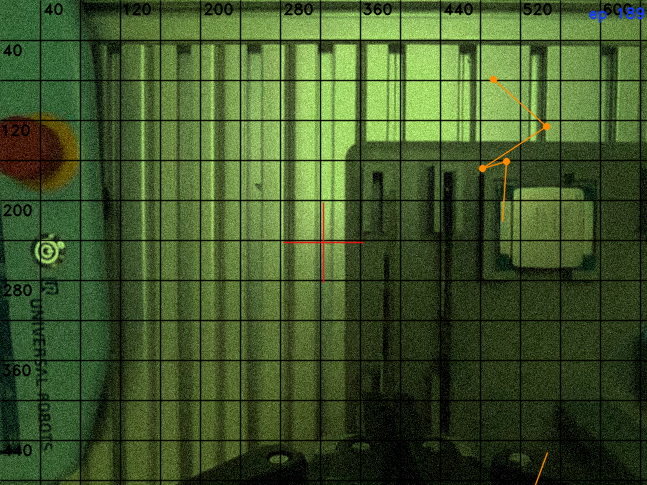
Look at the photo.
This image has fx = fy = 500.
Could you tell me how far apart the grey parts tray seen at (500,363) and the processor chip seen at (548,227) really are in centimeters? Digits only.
7.8

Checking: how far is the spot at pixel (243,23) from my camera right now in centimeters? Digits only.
28.8

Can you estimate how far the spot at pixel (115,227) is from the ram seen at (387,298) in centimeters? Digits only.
16.2

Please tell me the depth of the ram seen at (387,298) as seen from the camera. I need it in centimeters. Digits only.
27.4

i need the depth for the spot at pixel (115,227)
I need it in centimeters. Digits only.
29.6

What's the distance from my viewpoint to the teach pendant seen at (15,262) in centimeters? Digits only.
25.8

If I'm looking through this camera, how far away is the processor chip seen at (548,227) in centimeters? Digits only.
25.5

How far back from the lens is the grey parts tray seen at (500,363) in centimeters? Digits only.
27.0

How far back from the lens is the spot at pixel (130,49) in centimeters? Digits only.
29.4

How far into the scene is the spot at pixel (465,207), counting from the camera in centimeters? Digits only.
27.0

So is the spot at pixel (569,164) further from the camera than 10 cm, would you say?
yes

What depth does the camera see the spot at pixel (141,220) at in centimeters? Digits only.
29.5

